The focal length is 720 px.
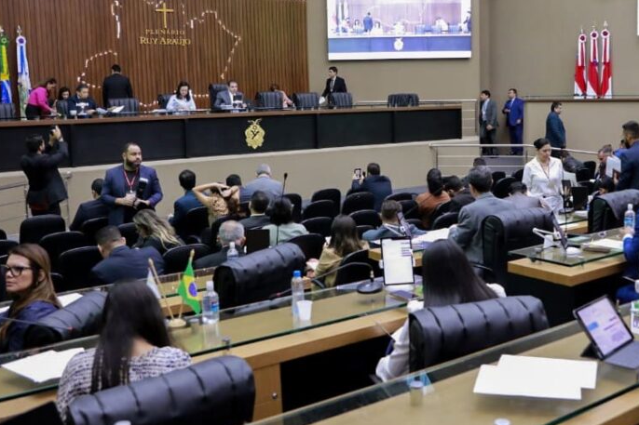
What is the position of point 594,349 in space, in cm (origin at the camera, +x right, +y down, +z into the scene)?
(87, 43, 219)

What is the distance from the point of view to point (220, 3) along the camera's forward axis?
48.2 feet

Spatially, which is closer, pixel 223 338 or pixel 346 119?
pixel 223 338

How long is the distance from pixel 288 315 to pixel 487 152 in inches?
440

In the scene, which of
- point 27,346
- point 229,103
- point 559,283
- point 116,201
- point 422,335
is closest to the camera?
point 422,335

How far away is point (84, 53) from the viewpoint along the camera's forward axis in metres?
13.7

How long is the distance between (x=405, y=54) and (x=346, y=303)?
11.9 meters

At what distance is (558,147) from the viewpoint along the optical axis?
12.5 m

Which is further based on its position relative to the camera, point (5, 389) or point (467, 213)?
point (467, 213)

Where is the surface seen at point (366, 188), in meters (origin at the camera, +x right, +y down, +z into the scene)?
(0.52, -0.27, 7.88)

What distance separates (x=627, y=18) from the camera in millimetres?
12383

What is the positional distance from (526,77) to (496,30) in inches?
54.7

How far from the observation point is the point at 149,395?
6.36 feet

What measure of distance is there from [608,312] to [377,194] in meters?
5.70

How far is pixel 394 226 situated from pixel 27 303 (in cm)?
228

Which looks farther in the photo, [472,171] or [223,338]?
[472,171]

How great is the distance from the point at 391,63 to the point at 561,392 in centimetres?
1329

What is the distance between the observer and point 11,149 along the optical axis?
9710mm

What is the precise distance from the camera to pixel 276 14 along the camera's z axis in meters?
15.2

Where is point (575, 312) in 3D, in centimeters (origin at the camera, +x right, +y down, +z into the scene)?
(78, 31, 214)

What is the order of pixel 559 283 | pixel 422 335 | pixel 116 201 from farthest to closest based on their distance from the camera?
pixel 116 201 > pixel 559 283 > pixel 422 335

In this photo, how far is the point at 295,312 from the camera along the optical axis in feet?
10.8

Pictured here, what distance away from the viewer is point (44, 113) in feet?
37.1
